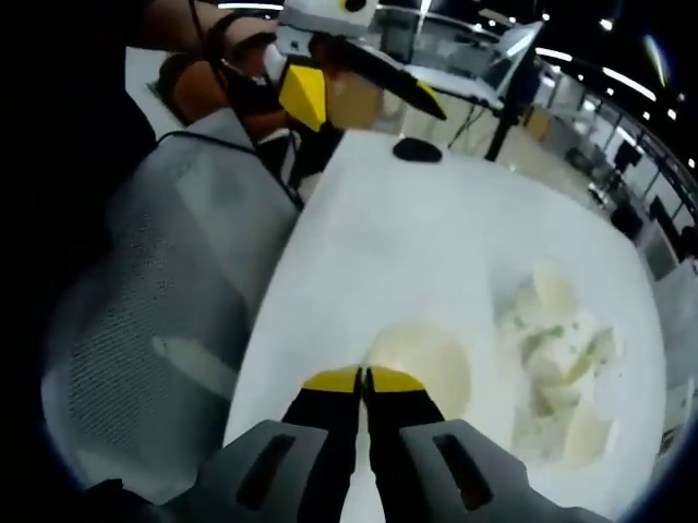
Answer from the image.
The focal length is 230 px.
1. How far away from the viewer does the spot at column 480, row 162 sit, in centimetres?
44.5 centimetres
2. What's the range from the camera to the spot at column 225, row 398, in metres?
0.188 metres
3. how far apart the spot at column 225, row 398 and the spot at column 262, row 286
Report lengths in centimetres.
13.9 centimetres
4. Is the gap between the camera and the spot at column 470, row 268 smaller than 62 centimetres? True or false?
True
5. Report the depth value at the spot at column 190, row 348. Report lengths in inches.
6.4 inches
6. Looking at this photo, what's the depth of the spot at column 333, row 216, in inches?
11.7 inches
